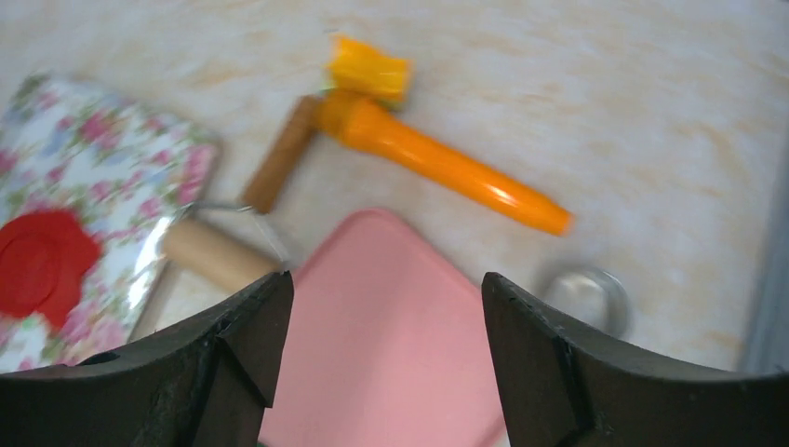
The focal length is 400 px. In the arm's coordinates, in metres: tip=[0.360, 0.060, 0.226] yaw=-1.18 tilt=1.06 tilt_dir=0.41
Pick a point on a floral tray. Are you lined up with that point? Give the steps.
Floral tray: pixel (105, 158)
Where the gripper would land if lowered straight down: (395, 295)
Error right in the image ≈ -0.283 m
Error up in the image ≈ 0.130 m
Image right, in the arm's axes = (cos(yaw), sin(yaw)) = (cos(-1.18), sin(-1.18)) = (0.381, -0.925)
Image up, in the arm's axes = (-sin(yaw), cos(yaw)) = (0.925, 0.381)
Move = error right · image right + error up · image up = -0.283 · (0.381, -0.925) + 0.130 · (0.925, 0.381) = (0.012, 0.311) m
New position = tip + move = (0.360, 0.060) + (0.012, 0.311) = (0.372, 0.371) m
Length of the move = √(0.012² + 0.311²) = 0.311 m
Lined up (within 0.02 m)? 0.311 ≥ 0.02, so no
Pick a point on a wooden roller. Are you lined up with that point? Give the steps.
Wooden roller: pixel (204, 250)
Where the gripper would land if lowered straight down: (395, 295)
Error right in the image ≈ -0.160 m
Error up in the image ≈ 0.035 m
Image right, in the arm's axes = (cos(yaw), sin(yaw)) = (cos(-1.18), sin(-1.18)) = (0.381, -0.925)
Image up, in the arm's axes = (-sin(yaw), cos(yaw)) = (0.925, 0.381)
Move = error right · image right + error up · image up = -0.160 · (0.381, -0.925) + 0.035 · (0.925, 0.381) = (-0.029, 0.161) m
New position = tip + move = (0.360, 0.060) + (-0.029, 0.161) = (0.331, 0.221) m
Length of the move = √((-0.029)² + 0.161²) = 0.164 m
Lined up (within 0.02 m)? 0.164 ≥ 0.02, so no
